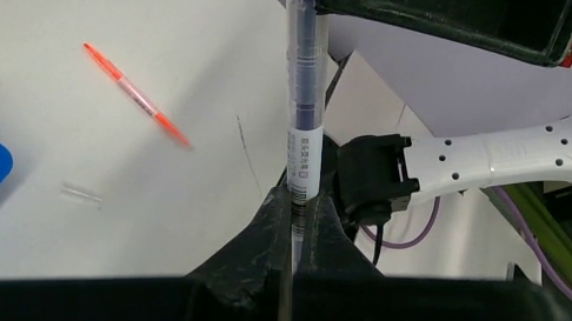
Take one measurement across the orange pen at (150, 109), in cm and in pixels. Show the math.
Actual size ~ 13.9 cm
Edge pixels: (84, 43), (187, 146)
Size in the image = sqrt((187 - 84)**2 + (146 - 43)**2) = 146 px
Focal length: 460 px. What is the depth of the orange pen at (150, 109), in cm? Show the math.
Distance from the camera = focal length * actual size / size in the image = 460 * 13.9 / 146 = 43.8 cm
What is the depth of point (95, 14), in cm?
46.2
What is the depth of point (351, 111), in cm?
68.4
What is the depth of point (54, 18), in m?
0.431
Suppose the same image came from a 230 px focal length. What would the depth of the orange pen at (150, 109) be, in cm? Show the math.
Distance from the camera = focal length * actual size / size in the image = 230 * 13.9 / 146 = 21.9 cm
